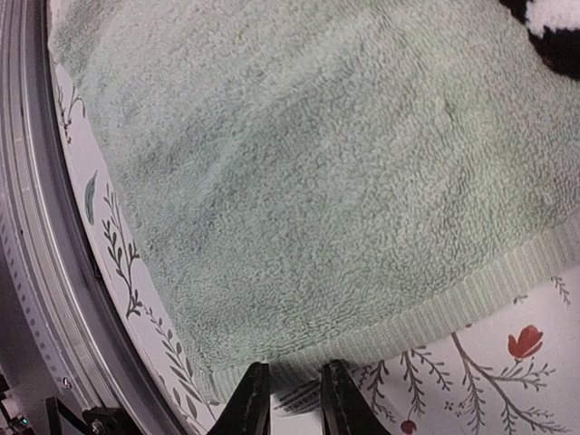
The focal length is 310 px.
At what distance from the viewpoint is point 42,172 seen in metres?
0.159

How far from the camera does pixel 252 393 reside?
0.072 metres

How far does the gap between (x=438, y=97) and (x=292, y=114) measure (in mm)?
42

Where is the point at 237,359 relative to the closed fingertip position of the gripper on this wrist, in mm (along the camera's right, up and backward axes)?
(-21, -1, -12)

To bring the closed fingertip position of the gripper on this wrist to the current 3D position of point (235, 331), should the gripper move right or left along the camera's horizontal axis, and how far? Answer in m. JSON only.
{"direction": "left", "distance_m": 0.022}

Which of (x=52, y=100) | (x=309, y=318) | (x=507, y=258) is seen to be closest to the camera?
(x=507, y=258)

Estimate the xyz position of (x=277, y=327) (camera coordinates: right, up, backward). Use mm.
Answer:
(-5, -37, -97)

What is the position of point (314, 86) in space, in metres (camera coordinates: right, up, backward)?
(0.007, 0.037, -0.083)

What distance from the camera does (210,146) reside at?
0.098 metres

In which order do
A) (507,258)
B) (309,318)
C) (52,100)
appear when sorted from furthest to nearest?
(52,100), (309,318), (507,258)

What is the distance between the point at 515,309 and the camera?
7.1 centimetres

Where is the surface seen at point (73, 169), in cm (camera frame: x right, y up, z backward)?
(-11.7, 2.5, -13.7)

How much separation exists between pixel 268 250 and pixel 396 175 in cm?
4.4

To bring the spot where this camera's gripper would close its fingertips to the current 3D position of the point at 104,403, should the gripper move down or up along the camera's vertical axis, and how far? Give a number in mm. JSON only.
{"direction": "down", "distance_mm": 78}

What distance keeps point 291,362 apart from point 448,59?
0.346 ft

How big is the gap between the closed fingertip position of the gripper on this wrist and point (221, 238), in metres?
0.051

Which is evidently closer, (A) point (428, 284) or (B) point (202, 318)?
(A) point (428, 284)

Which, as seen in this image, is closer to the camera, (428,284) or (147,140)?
(428,284)

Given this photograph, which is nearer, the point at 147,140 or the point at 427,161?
the point at 427,161

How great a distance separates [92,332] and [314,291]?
5.83 inches

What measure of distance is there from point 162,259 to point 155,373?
0.069 m

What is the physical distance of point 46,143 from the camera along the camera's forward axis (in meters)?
0.165

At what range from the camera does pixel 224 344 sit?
0.107 meters

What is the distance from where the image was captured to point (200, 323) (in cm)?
11.0

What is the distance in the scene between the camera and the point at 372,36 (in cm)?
7.6

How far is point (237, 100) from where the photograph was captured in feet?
0.304

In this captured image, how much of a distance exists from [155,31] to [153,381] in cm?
18.9
